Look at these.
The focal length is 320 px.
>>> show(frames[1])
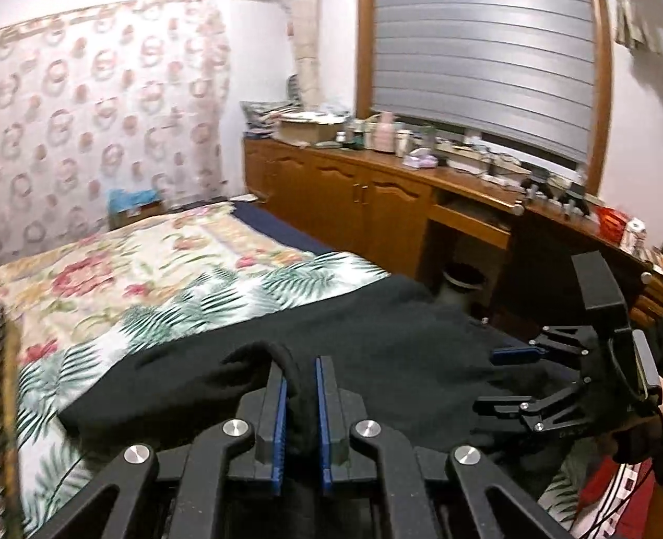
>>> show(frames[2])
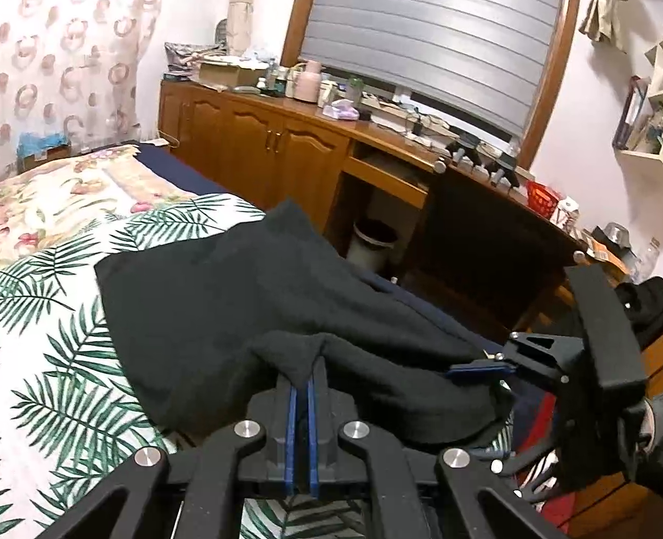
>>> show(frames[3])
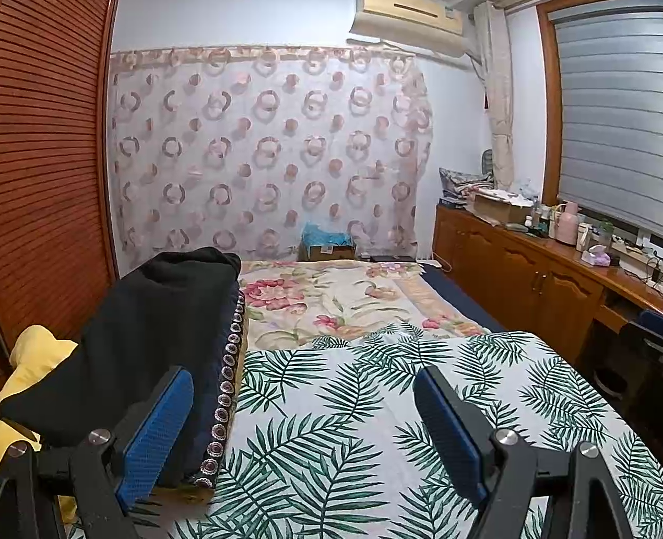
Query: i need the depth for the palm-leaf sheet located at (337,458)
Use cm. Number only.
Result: 27.0
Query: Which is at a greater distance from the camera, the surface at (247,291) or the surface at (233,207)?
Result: surface at (233,207)
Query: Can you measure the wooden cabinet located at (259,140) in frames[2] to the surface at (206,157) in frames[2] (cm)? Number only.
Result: 45.2
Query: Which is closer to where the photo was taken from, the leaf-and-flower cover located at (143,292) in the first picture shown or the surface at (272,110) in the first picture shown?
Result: leaf-and-flower cover located at (143,292) in the first picture shown
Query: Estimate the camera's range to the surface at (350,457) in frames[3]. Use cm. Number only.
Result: 27.2
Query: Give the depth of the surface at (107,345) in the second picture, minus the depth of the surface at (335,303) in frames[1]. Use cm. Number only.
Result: -19.4
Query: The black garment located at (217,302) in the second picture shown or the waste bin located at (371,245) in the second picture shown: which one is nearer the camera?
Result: black garment
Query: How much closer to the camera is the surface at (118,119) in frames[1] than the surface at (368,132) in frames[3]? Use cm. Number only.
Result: 58.6
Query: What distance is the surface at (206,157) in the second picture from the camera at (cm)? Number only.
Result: 172.7
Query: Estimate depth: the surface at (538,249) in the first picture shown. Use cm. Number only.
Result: 75.2
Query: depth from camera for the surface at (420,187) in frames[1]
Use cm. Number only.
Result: 135.8
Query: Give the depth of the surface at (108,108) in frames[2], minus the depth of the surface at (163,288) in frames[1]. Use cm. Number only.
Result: 63.4
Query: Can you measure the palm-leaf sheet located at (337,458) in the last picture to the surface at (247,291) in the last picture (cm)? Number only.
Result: 102.5
